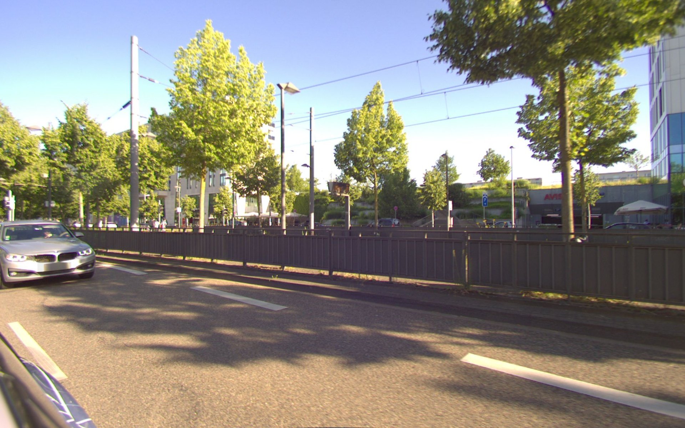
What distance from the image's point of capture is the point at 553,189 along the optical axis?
47.3 meters

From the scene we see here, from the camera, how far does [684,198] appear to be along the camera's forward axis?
4855cm

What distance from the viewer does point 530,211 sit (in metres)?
49.9

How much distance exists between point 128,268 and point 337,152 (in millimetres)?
13353

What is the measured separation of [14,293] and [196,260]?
13.5ft

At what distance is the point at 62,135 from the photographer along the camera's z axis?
16628 millimetres

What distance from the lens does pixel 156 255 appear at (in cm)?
1227

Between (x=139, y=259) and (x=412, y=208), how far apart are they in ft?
123

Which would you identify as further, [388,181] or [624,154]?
[388,181]

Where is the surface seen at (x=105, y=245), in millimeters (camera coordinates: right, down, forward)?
(-9419, 1302, 14435)

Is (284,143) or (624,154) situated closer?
(284,143)

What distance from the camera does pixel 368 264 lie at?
7.00m

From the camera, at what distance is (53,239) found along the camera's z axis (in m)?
9.96

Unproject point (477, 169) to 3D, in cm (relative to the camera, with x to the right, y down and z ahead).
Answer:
(2215, -656, 5607)

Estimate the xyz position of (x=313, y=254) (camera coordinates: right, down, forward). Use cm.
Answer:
(-52, 90, 787)

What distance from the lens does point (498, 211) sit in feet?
150

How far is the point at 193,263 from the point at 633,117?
656 inches

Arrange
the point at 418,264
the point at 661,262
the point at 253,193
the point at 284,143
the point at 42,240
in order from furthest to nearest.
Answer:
the point at 253,193 > the point at 42,240 > the point at 284,143 > the point at 418,264 > the point at 661,262

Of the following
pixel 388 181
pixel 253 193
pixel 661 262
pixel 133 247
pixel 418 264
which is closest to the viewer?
pixel 661 262

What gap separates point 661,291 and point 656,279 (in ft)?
0.46

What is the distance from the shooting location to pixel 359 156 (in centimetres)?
1889

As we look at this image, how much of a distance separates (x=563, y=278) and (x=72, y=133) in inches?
779

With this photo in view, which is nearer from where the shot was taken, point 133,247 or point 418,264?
point 418,264
